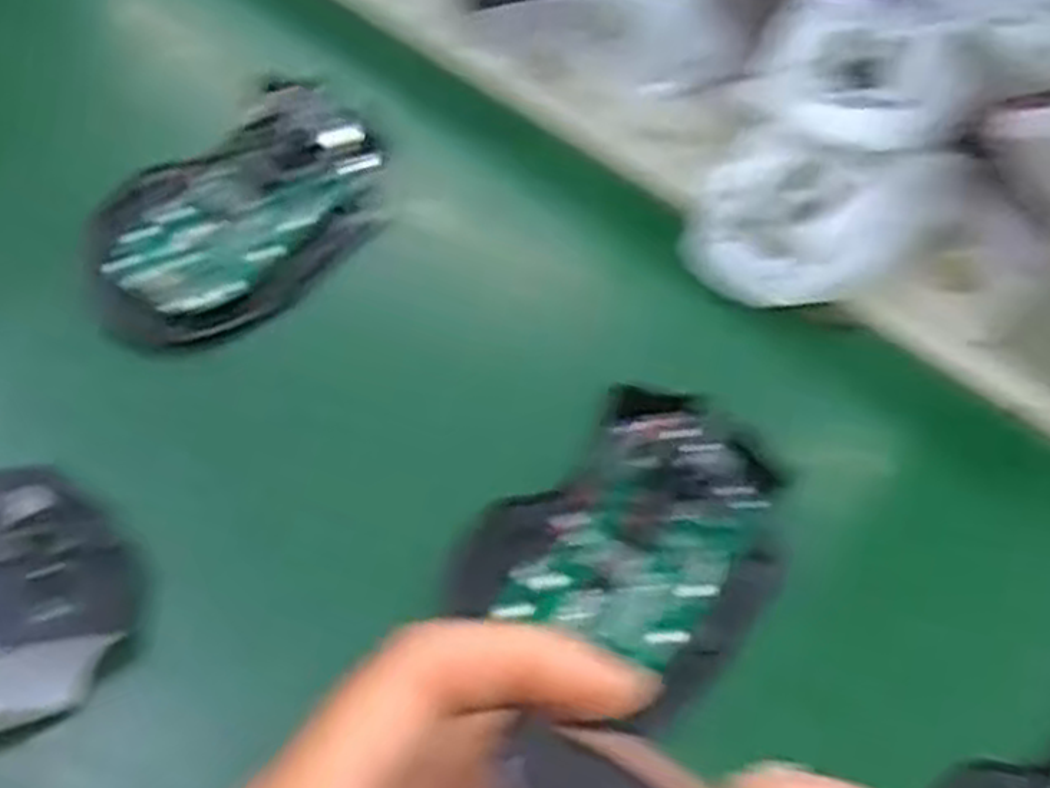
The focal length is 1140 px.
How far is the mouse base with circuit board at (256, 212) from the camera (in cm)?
38.5
